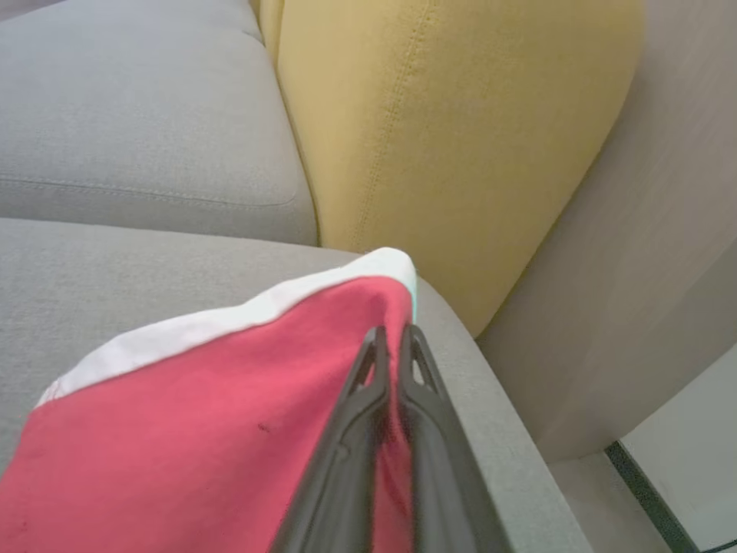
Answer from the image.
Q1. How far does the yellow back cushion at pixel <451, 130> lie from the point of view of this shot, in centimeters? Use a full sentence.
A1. The z-distance from the camera to the yellow back cushion at pixel <451, 130> is 40.6 cm.

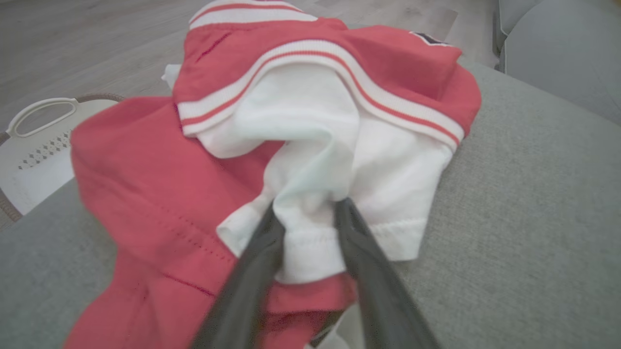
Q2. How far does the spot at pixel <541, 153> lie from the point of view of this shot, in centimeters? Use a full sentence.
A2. The z-distance from the camera to the spot at pixel <541, 153> is 17.6 cm.

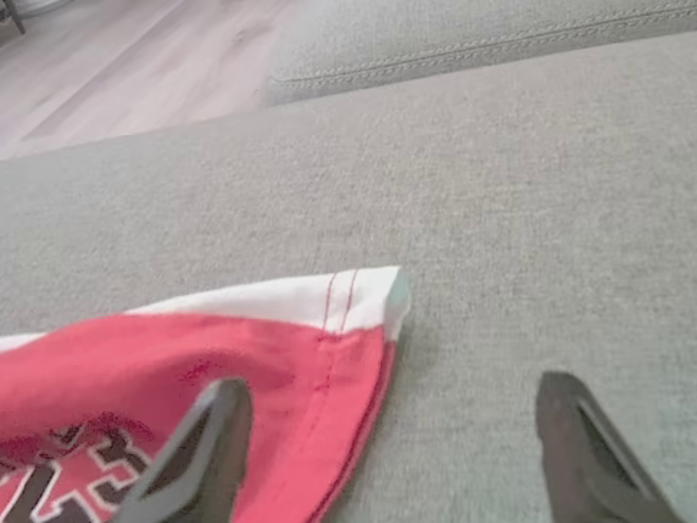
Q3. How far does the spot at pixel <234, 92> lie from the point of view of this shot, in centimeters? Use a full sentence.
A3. The z-distance from the camera to the spot at pixel <234, 92> is 167.0 cm.

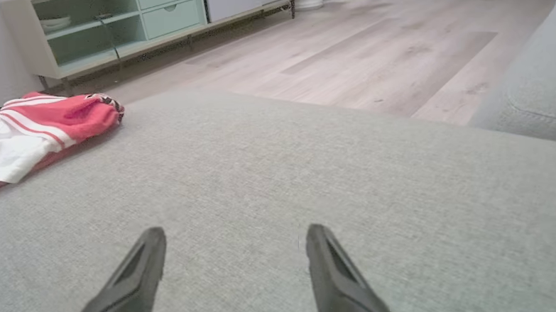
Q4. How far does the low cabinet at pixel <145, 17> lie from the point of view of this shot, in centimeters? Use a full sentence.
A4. The z-distance from the camera to the low cabinet at pixel <145, 17> is 196.1 cm.

